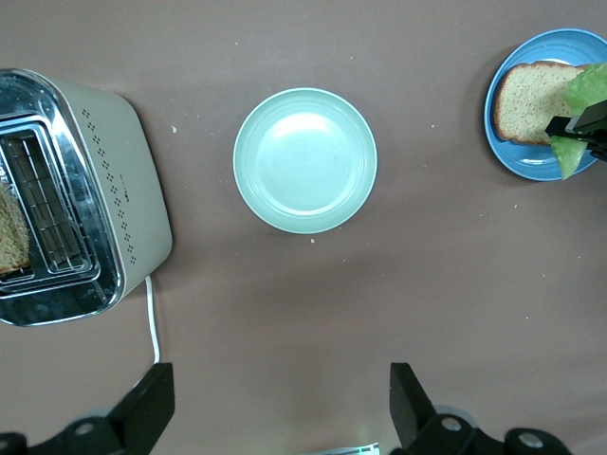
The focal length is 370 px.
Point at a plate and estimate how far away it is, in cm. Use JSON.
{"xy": [304, 147], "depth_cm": 51.8}
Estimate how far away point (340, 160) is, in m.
0.523
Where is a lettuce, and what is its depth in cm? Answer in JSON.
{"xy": [586, 90], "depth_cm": 45.1}
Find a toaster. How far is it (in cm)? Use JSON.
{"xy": [79, 174], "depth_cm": 34.6}
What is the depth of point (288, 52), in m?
0.494
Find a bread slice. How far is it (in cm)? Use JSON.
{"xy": [532, 89], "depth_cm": 49.2}
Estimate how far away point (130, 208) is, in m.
0.414
